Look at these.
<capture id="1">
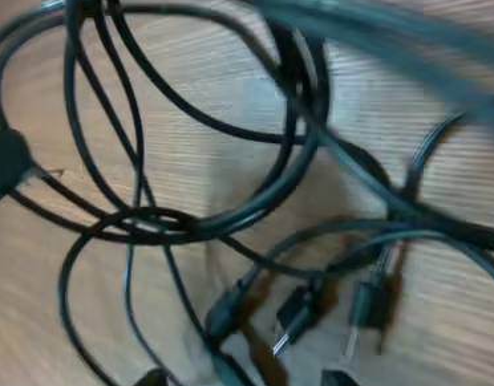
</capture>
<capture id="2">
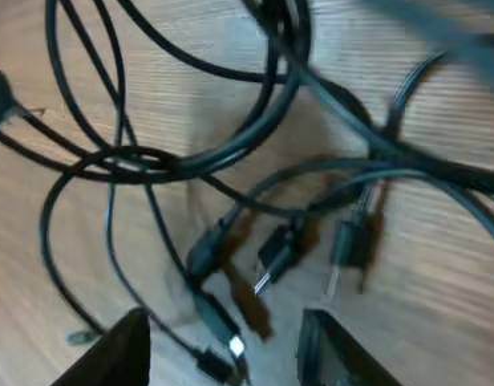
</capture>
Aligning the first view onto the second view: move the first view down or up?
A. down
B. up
B.
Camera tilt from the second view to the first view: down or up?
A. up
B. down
A.
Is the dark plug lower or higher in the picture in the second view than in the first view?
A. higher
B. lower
A.
